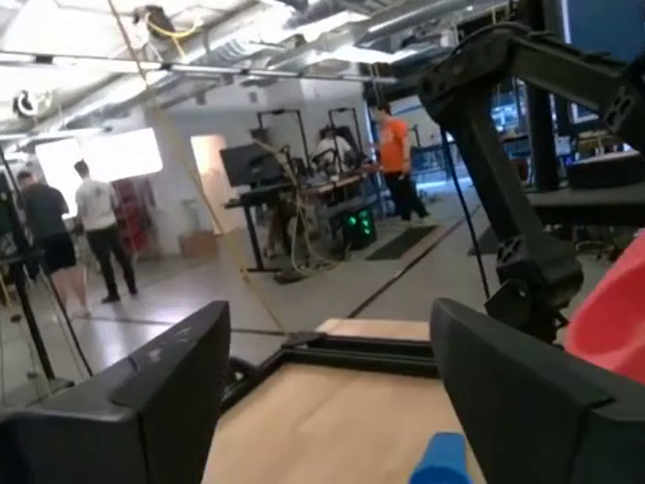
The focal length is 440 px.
Q1. Depth reading at the spot at pixel (x=118, y=120)?
A1. 5.13 m

Q2. Depth to the spot at pixel (x=575, y=385), please.
A2. 0.07 m

Q3. What's the range from the camera to the spot at pixel (x=418, y=163)?
A3. 5.45 m

